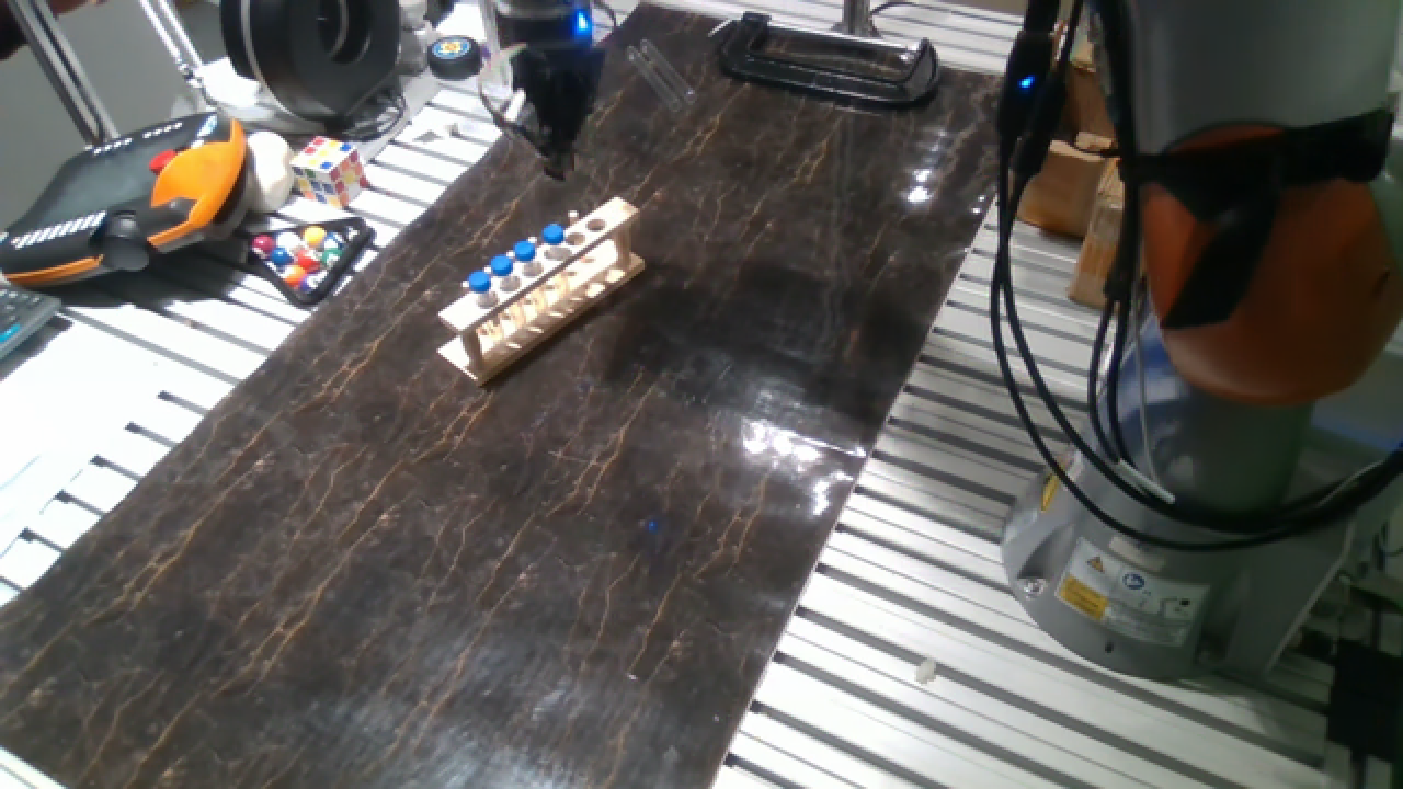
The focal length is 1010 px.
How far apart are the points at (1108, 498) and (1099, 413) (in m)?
0.059
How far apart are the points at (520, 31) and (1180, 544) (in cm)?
59.6
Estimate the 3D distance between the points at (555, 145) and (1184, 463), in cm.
55.0
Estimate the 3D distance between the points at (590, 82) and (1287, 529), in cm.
63.3
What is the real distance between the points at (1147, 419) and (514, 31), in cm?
53.7
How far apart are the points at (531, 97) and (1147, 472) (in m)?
0.536
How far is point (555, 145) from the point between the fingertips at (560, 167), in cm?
4.6
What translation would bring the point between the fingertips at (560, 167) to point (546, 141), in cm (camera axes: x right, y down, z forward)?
-0.2, -0.8, -6.2
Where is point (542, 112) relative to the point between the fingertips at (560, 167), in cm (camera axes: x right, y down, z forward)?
-0.6, -3.2, -6.1
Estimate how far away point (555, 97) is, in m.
0.820
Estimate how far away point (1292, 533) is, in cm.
65.9
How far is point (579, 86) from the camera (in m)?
0.847
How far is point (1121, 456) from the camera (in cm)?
67.3
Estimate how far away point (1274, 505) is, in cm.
64.3
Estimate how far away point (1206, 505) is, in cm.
64.5
